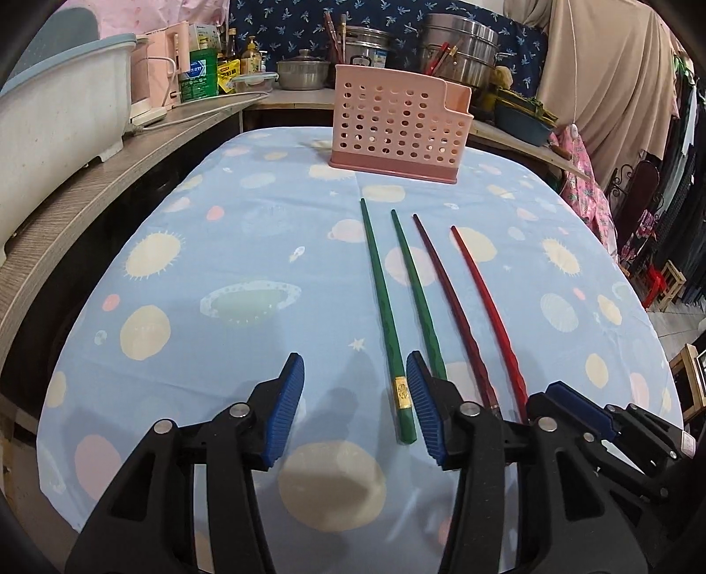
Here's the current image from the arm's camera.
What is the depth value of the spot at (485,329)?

Roughly 0.184 m.

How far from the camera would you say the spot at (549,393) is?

I'd estimate 0.131 m.

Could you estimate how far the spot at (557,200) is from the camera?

Close to 0.402 m.

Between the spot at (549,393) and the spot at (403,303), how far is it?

It comes to 0.123 m.

